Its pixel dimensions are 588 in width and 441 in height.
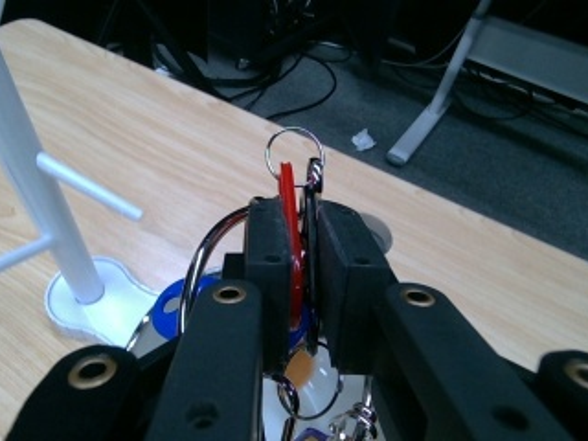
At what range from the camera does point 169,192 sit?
0.35 m

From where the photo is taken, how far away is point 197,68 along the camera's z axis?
1449 millimetres

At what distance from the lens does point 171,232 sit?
0.33m

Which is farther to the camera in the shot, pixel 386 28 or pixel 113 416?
pixel 386 28

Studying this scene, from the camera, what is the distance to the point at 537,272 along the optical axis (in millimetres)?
338

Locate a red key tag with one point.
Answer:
[287, 193]

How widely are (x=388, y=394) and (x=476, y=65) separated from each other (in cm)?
191.8

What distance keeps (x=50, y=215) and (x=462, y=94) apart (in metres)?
1.73

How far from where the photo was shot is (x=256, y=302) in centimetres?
7.1

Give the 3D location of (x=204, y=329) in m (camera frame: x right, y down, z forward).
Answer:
(-0.014, 0.017, 0.063)

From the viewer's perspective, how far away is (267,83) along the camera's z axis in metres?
1.59

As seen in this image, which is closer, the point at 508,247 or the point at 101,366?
the point at 101,366

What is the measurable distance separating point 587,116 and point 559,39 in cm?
56.1

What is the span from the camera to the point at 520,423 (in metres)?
0.05

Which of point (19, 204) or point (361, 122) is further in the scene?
point (361, 122)

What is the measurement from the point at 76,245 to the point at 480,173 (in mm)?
1378

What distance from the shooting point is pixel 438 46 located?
1730 mm

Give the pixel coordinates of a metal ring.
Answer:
[294,149]

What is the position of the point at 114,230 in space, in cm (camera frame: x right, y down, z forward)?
(-14.9, 0.8, 32.1)
